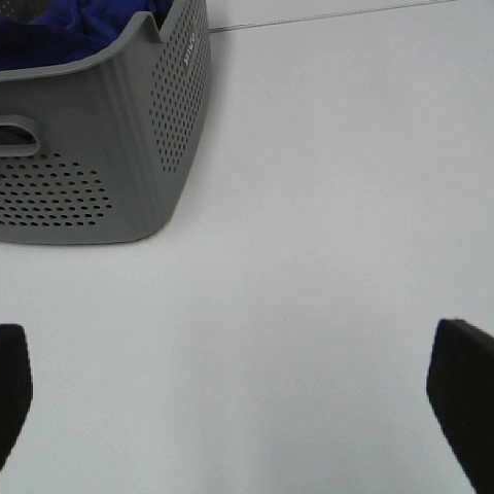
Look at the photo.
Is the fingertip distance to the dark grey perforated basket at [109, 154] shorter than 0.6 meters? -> yes
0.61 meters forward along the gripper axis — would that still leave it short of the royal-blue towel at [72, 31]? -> no
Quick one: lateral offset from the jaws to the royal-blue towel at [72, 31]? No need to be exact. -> left 0.14 meters
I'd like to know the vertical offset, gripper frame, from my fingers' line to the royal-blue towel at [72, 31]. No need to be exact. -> up 0.07 meters
